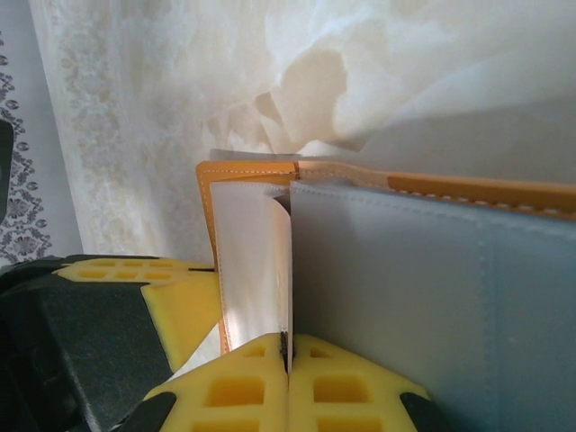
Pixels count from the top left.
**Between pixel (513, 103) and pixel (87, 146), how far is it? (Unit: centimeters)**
38cm

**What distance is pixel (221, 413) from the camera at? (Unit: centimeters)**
6cm

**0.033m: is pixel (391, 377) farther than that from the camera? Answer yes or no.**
Yes

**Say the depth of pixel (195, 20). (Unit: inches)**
5in

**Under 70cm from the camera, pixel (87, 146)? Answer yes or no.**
Yes

